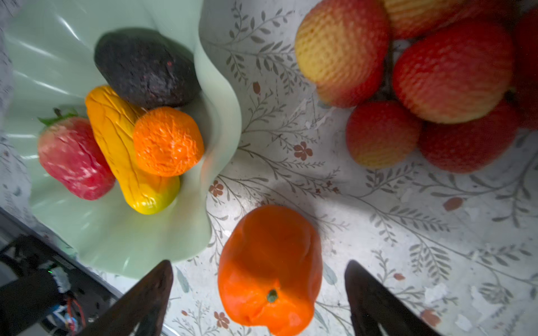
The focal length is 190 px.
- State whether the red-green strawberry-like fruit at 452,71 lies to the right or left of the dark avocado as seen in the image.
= right
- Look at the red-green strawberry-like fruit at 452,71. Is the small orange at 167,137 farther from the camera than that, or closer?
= farther
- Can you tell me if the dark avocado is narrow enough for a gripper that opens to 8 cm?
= yes
